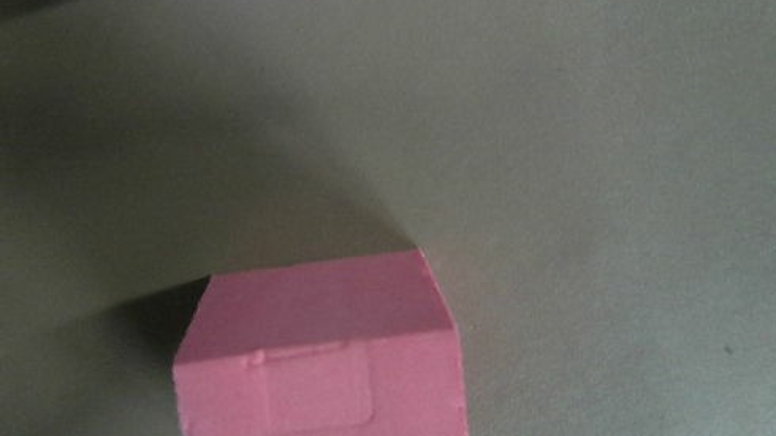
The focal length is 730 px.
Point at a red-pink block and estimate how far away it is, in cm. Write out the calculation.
Position in the image: (320, 368)
Opposite edges: (180, 404), (461, 378)
Apparent size = √((461 - 180)² + (404 - 378)²) = 282 px
Actual size ≈ 6.0 cm
Depth = focal length × actual size / apparent size = 730 × 6.0 / 282 = 15.5 cm
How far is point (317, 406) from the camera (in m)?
0.156
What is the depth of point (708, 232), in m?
0.215
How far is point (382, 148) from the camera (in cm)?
21.1
